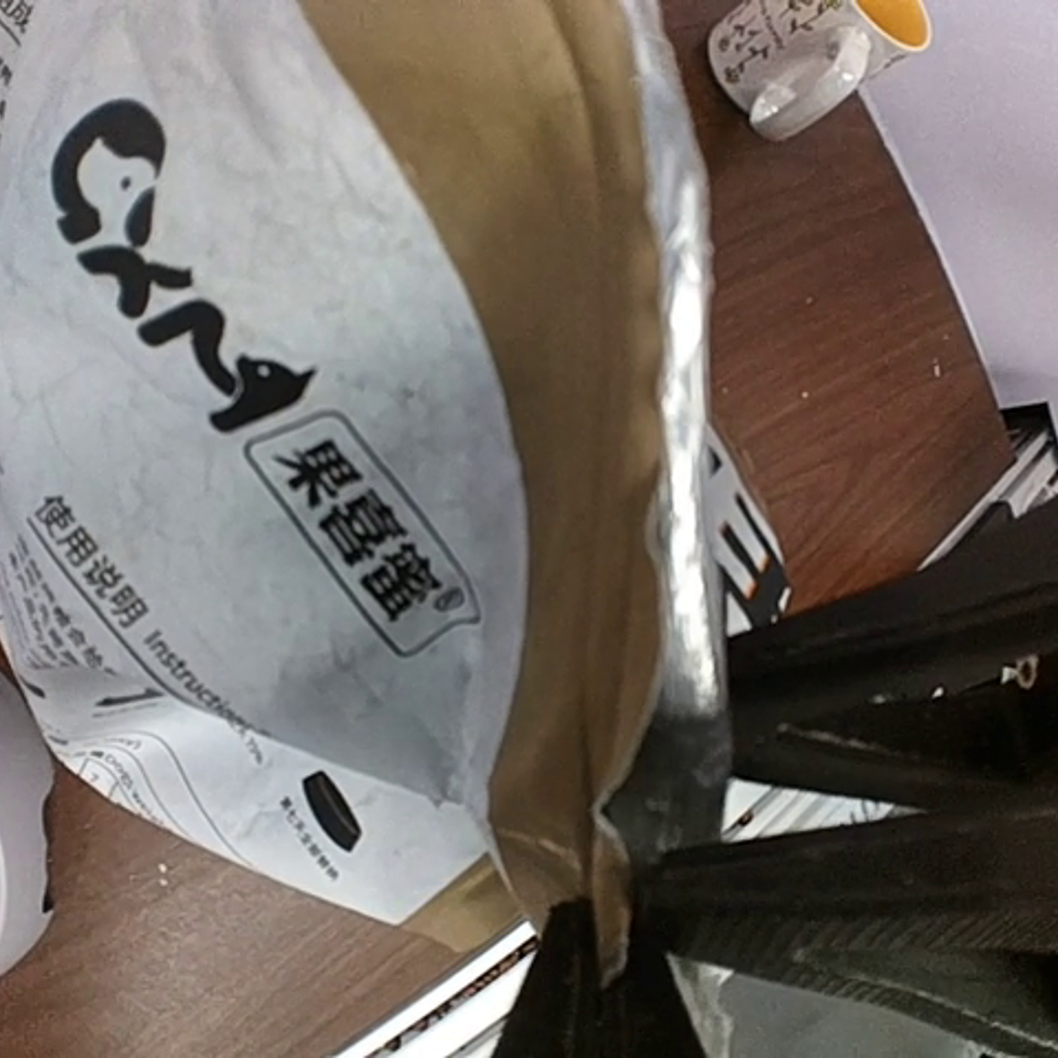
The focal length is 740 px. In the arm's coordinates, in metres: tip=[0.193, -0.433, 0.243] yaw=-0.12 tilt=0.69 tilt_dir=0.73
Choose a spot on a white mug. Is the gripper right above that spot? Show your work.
White mug: at (787, 60)
Where the gripper would land: (338, 710)
Offset right in the image ≈ 0.207 m
Offset up in the image ≈ 0.353 m
Image right, in the arm's axes = (cos(yaw), sin(yaw)) = (cos(-0.12), sin(-0.12)) = (0.993, -0.120)
Image up, in the arm's axes = (-sin(yaw), cos(yaw)) = (0.120, 0.993)
Move = offset right · image right + offset up · image up = 0.207 · (0.993, -0.120) + 0.353 · (0.120, 0.993) = (0.248, 0.326) m
Goal = tip + move = (0.193, -0.433) + (0.248, 0.326) = (0.441, -0.107) m
Length of the move = √(0.248² + 0.326²) = 0.410 m
Lined up (within 0.02 m)? 0.410 ≥ 0.02, so no
